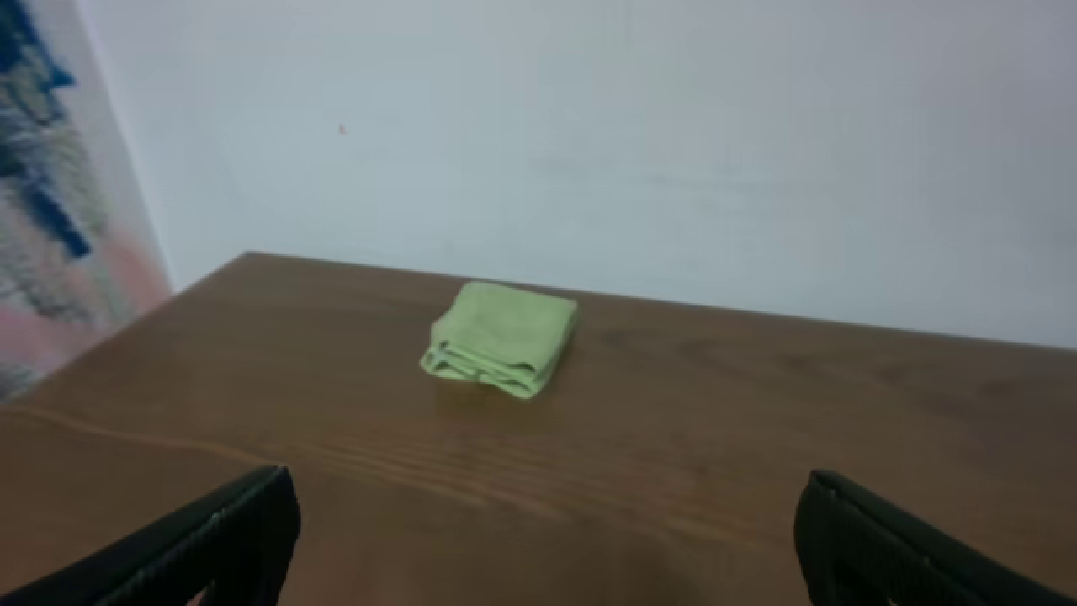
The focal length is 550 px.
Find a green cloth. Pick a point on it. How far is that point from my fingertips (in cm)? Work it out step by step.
Where the fingertips would meet: at (538, 497), depth ≈ 9.5 cm
Green cloth: at (498, 337), depth ≈ 54.2 cm
Ahead = object depth - fingertip depth = 54.2 - 9.5 = 44.7 cm
Right of the fingertips ≈ -4.3 cm
Down from the fingertips ≈ 0.0 cm
Total distance = √(ahead² + right² + down²) = √(44.7² + (-4.3)² + 0.0²) = 44.9 cm
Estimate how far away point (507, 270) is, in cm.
74.4
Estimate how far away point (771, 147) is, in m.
0.611
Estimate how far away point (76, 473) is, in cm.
41.6
